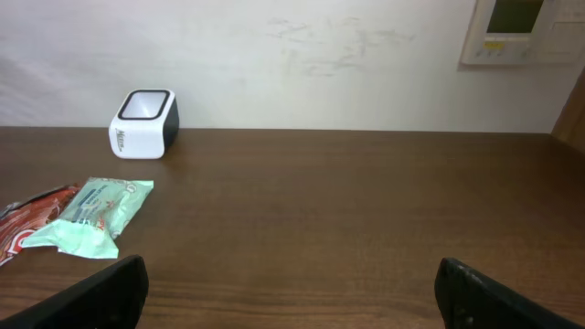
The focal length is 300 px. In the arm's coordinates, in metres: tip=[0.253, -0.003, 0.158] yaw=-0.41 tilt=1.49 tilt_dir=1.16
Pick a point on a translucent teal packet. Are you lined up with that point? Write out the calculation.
Translucent teal packet: at (96, 216)
Going straight down, the gripper lands: below the picture
Gap right in the picture: about -0.208 m
Gap up in the picture: about 0.180 m
Picture right, in the arm's axes = (cos(yaw), sin(yaw)) = (cos(-0.41), sin(-0.41)) = (0.917, -0.399)
Picture up, in the arm's axes = (-sin(yaw), cos(yaw)) = (0.399, 0.917)
Move = gap right * picture right + gap up * picture up = -0.208 * (0.917, -0.399) + 0.180 * (0.399, 0.917) = (-0.119, 0.248) m
Target = tip + move = (0.253, -0.003) + (-0.119, 0.248) = (0.134, 0.245) m
Length of the move = sqrt((-0.119)^2 + 0.248^2) = 0.275 m
Lined up (within 0.02 m)? 0.275 >= 0.02, so no
